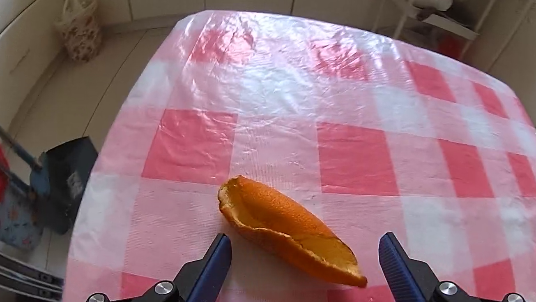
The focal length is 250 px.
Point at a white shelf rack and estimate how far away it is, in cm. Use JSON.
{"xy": [444, 24], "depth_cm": 68.2}
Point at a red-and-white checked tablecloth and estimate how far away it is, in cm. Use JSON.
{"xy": [346, 110], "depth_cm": 18.9}
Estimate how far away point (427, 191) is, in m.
0.17
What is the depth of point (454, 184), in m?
0.17
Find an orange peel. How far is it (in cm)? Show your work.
Pixel: (288, 229)
Endpoints: (279, 258), (309, 211)
Span in pixels = √((309 - 279)² + (258 - 211)²) = 56 px
Physical span ≈ 2.6 cm
Depth = focal length · physical span / span in pixels = 250 · 2.6 / 56 = 11.6 cm
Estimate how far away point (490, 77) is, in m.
0.29
